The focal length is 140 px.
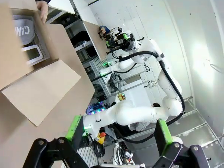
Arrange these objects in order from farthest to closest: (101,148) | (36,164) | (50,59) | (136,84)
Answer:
1. (136,84)
2. (101,148)
3. (50,59)
4. (36,164)

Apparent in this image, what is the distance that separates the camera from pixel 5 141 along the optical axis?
0.276 m

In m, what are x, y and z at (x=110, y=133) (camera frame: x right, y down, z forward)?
(-0.026, 0.779, 2.040)

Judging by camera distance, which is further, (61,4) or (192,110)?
(192,110)

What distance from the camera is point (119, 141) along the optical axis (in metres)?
1.171

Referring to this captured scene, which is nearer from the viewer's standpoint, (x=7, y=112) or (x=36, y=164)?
(x=36, y=164)

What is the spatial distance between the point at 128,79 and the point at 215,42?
1.701 m

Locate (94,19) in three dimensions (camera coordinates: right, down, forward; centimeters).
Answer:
(-32.7, -120.1, 230.5)

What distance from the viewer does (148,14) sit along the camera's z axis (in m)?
2.754

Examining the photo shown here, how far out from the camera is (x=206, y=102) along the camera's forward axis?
2414mm

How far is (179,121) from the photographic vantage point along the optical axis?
2.886 meters

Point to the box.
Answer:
(40, 88)

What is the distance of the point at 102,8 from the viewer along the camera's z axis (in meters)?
2.846

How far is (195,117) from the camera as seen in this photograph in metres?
2.737

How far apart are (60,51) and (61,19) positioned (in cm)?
244.3

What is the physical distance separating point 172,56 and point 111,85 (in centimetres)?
185.9

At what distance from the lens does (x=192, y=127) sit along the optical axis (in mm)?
2553

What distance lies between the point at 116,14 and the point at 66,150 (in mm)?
3239
